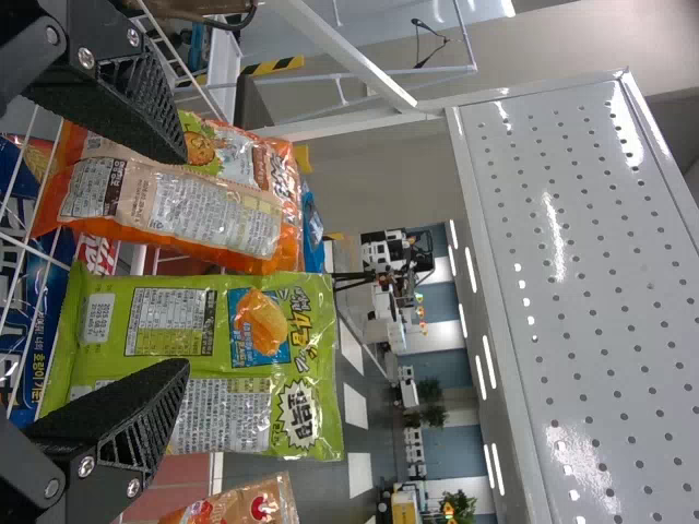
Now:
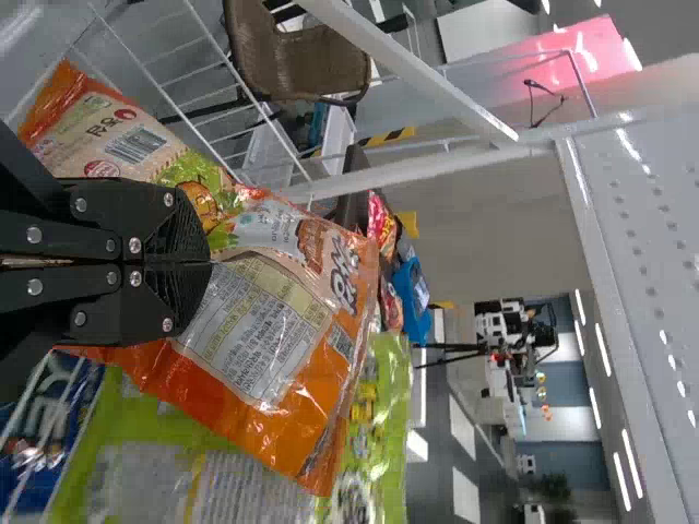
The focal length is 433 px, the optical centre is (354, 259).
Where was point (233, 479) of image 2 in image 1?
[202, 399]
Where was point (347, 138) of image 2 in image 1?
[234, 65]
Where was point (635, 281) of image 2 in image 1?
[498, 227]
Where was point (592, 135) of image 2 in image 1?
[474, 106]
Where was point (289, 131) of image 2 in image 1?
[165, 51]
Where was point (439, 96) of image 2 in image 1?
[354, 67]
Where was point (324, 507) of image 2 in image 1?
[278, 410]
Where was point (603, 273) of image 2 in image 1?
[478, 221]
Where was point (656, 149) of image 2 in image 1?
[518, 123]
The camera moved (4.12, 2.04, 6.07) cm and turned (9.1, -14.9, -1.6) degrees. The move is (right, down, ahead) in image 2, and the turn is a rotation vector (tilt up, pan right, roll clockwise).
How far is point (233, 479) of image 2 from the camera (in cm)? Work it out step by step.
Same point in image 1: (202, 399)
Lens distortion: small
Corrected for the turn = (202, 399) rotated by (-9.1, 14.9, 1.6) degrees = (310, 466)
Disparity in x = 310 - 233 = 77 px
Pixels from centre = 310 - 354 = -44 px
Depth = (focal length · move right - pixels from centre · move ahead) / disparity = (433 · 4.12 - (-44) · 6.07) / 77 = (1783.96 - (-267.08)) / 77 = 2051.04 / 77 = 26.6 cm
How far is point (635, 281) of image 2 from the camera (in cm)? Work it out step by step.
Same point in image 1: (498, 227)
Lens distortion: small
Corrected for the turn = (498, 227) rotated by (-9.1, 14.9, 1.6) degrees = (639, 303)
Disparity in y = 303 - 281 = 22 px
Pixels from centre = 303 - 259 = 44 px
Depth = (focal length · move down - pixels from centre · move ahead) / disparity = (433 · 2.04 - 44 · 6.07) / 22 = (883.32 - 267.08) / 22 = 616.24 / 22 = 28.0 cm
